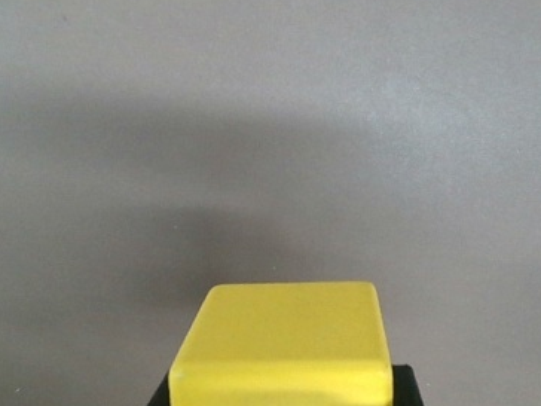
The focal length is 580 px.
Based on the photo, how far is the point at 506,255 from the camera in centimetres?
32.3

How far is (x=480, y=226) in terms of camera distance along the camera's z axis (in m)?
0.32

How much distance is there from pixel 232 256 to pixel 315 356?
20.9 centimetres

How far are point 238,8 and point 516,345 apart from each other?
0.828ft

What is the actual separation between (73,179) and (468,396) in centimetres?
26.4

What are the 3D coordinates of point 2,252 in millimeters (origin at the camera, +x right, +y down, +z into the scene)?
(-155, 28, 350)

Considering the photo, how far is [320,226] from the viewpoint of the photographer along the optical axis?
33.1cm

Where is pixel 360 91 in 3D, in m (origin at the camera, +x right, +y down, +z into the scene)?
(0.051, -0.063, 0.318)

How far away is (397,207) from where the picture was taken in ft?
1.06

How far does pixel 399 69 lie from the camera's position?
0.31m

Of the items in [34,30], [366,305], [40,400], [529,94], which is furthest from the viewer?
[40,400]

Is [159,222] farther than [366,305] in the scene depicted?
Yes

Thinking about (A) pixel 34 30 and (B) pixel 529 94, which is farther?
(A) pixel 34 30

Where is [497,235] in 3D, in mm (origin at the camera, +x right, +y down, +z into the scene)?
(131, 19, 322)

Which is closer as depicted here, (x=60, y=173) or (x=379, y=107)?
(x=379, y=107)

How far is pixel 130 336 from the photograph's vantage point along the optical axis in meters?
0.35

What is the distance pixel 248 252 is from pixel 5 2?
0.19 metres

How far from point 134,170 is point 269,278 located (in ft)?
0.33

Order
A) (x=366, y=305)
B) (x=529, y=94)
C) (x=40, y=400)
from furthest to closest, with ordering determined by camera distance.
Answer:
(x=40, y=400) → (x=529, y=94) → (x=366, y=305)

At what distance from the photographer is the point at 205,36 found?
0.32 metres

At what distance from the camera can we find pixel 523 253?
321 millimetres

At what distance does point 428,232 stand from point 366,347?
0.664 ft

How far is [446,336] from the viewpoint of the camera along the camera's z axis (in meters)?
0.33
